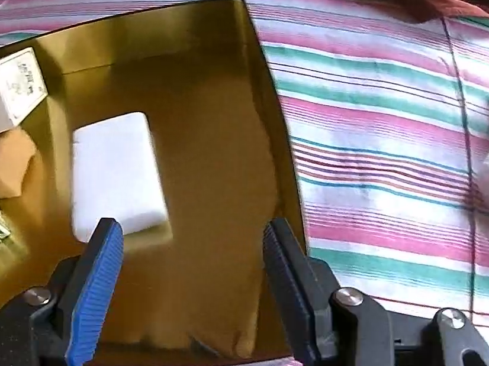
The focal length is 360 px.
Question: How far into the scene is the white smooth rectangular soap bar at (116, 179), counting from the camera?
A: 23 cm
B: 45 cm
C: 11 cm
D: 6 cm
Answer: A

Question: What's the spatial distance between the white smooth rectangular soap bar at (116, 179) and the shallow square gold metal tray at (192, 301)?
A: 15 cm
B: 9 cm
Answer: B

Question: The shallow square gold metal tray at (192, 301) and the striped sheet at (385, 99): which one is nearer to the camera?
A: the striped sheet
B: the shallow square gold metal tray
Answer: B

